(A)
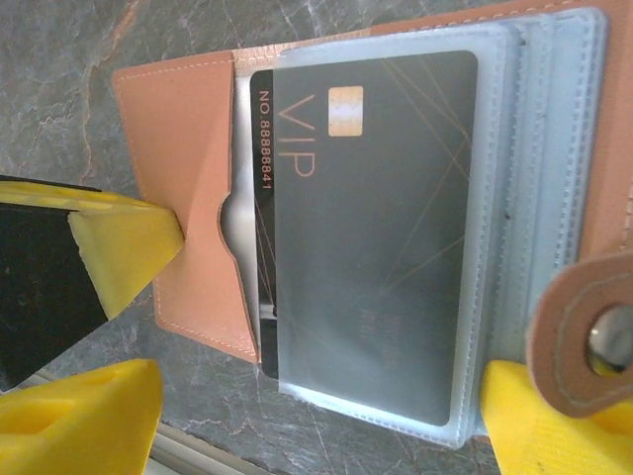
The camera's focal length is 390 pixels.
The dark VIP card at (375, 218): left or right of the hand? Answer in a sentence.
For alignment with the dark VIP card at (375, 218), the direction of travel is right.
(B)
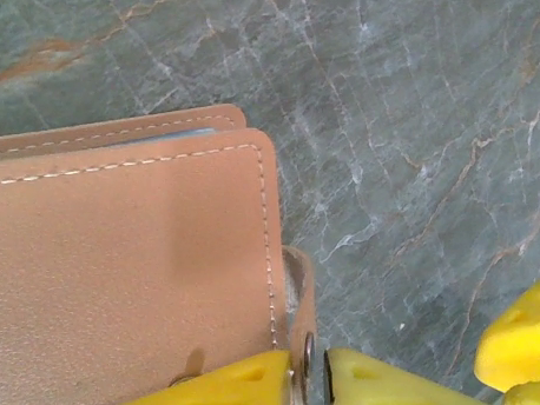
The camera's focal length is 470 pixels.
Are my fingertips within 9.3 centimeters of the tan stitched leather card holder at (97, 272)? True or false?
True.
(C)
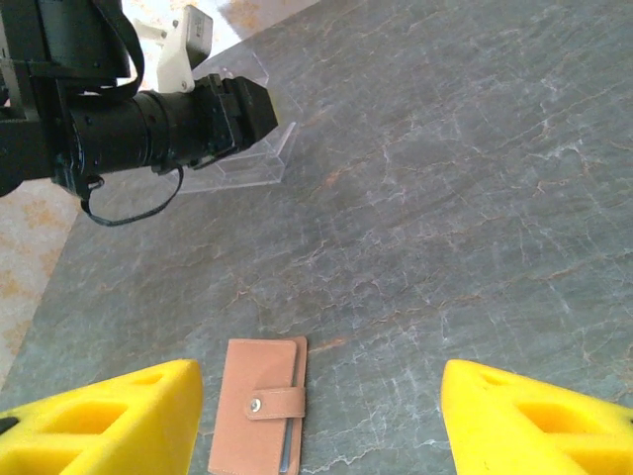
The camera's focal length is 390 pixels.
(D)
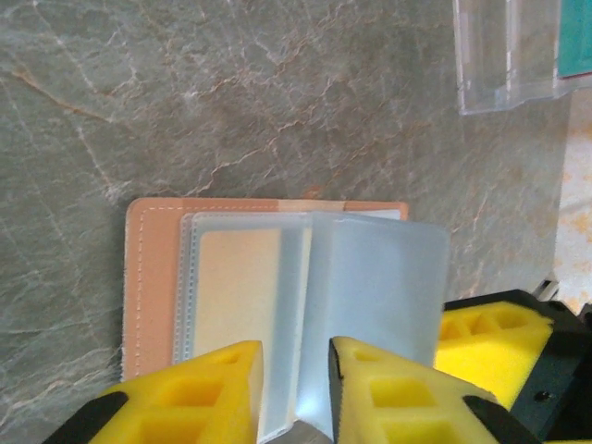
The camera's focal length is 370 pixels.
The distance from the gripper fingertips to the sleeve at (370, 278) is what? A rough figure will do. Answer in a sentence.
The gap between the jaw tips and the sleeve at (370, 278) is about 5 centimeters.
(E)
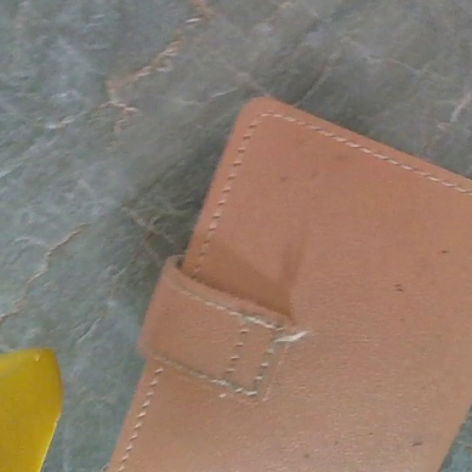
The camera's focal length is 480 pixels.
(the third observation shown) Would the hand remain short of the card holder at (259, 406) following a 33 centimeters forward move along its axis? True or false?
False.
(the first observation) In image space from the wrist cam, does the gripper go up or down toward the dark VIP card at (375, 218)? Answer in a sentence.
To aim directly at the dark VIP card at (375, 218), the end effector must shift, in its own camera frame, up.
